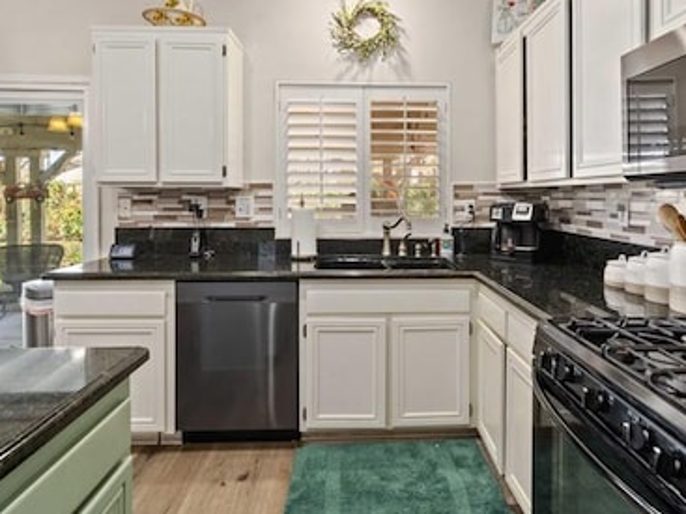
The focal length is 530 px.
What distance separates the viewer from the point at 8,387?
1.04m

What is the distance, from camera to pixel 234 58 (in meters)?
2.95

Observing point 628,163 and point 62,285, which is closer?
point 628,163

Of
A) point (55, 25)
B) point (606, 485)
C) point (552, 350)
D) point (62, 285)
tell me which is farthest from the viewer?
point (55, 25)

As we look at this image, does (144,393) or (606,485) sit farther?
(144,393)

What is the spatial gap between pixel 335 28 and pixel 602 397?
8.84 feet

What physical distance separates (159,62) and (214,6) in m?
0.62

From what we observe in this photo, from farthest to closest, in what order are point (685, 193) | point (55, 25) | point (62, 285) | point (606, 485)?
point (55, 25) → point (62, 285) → point (685, 193) → point (606, 485)

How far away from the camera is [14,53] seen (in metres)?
3.18

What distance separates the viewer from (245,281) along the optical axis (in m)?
2.68

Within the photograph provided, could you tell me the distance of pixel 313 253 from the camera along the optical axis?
10.4 ft

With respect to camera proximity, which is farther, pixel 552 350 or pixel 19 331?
pixel 19 331

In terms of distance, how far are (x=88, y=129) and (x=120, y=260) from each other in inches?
33.9

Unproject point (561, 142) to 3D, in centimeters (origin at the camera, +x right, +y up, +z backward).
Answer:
(94, 49, -219)

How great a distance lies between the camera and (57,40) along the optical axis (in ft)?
10.4

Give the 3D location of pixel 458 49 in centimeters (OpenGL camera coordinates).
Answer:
(73, 131, -318)

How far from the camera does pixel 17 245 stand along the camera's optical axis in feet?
11.0

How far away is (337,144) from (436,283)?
43.7 inches

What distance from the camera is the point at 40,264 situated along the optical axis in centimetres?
337

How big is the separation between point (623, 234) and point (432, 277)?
2.95 ft

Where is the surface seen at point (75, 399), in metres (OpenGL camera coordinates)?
(-0.48, -0.25, -1.00)

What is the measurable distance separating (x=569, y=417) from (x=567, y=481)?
0.18 meters

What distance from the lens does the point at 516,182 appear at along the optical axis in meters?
2.79
